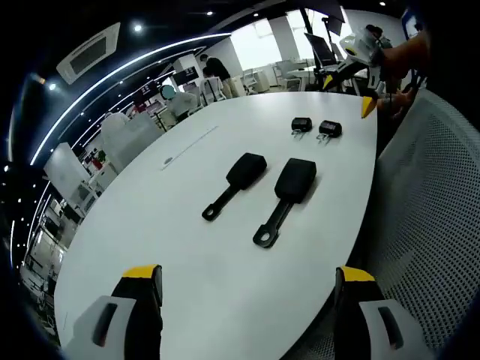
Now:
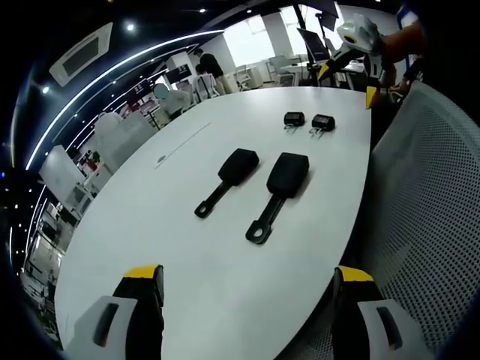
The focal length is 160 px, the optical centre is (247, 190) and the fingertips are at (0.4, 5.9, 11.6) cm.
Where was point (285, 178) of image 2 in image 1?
[293, 183]
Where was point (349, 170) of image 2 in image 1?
[355, 176]
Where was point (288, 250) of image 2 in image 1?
[294, 255]
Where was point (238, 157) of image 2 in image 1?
[246, 161]
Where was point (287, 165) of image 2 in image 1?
[295, 170]
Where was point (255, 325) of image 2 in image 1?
[260, 327]
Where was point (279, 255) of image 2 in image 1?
[285, 259]
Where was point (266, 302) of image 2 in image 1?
[271, 304]
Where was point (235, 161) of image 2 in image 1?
[243, 165]
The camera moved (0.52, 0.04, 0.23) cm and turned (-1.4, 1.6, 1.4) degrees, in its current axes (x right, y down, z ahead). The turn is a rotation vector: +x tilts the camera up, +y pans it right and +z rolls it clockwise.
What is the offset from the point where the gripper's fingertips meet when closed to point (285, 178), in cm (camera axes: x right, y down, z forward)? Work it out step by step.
In image 1: (293, 183)
Lens distortion: small
Corrected for the turn = (293, 183) rotated by (1.4, -1.6, -1.4) degrees = (288, 178)
Disparity in x = 288 - 285 = 3 px, too small to triangulate
Depth: about 22.9 cm
Right of the camera: about 5.5 cm
Down from the camera: about -1.9 cm
From the fingertips = (right, down, depth) - fingertips = (5.5, -1.9, 22.9) - (0.4, 5.9, 11.6) = (5.1, -7.8, 11.3) cm
Between the fingers? no
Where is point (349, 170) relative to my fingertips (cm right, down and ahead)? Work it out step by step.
In image 1: (355, 176)
Lens distortion: too large to triangulate
Depth: about 22.8 cm
Right of the camera: about 17.0 cm
Down from the camera: about -3.4 cm
From the fingertips = (right, down, depth) - fingertips = (17.0, -3.4, 22.8) - (0.4, 5.9, 11.6) = (16.6, -9.3, 11.2) cm
Between the fingers? no
